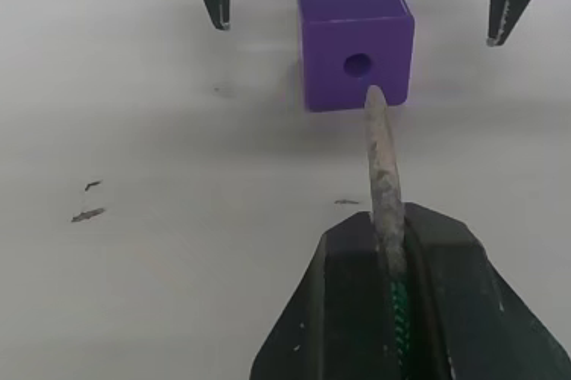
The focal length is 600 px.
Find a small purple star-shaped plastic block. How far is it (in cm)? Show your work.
Position in the image: (356, 15)
Edge pixels: (301, 42), (413, 34)
Size in the image = √((413 - 301)² + (42 - 34)²) = 112 px
Real size ≈ 2.9 cm
Depth = focal length · real size / size in the image = 600 · 2.9 / 112 = 15.5 cm
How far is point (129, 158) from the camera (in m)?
0.156
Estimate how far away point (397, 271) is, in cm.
8.0
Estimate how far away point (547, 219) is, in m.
0.142
